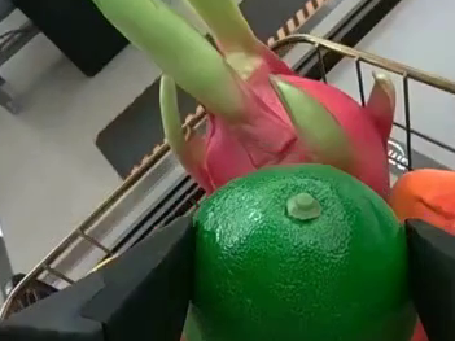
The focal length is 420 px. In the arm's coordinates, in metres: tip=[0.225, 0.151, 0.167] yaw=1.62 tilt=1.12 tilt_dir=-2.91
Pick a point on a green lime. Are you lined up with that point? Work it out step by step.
Green lime: at (300, 275)
Going straight down, the gripper lands at: (300, 237)
Error right in the picture ≈ 0.004 m
Error up in the picture ≈ -0.019 m
Picture right, in the arm's axes = (cos(yaw), sin(yaw)) = (cos(1.62), sin(1.62)) = (-0.049, 0.999)
Picture up, in the arm's axes = (-sin(yaw), cos(yaw)) = (-0.999, -0.049)
Move = error right · picture right + error up · picture up = 0.004 · (-0.049, 0.999) + (-0.019) · (-0.999, -0.049) = (0.019, 0.005) m
Goal = tip + move = (0.225, 0.151) + (0.019, 0.005) = (0.244, 0.156) m
Length of the move = √(0.019² + 0.005²) = 0.01965 m
Lined up (within 0.02 m)? 0.01965 < 0.02, so yes
